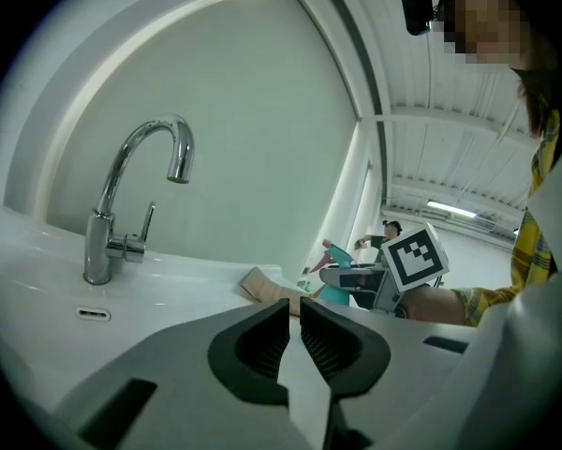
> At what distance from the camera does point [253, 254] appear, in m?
around 0.729 metres
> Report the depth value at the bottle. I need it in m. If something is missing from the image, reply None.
around 0.239 metres
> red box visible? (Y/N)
N
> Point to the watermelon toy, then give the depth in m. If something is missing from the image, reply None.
None
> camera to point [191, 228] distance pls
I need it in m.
around 0.461 metres
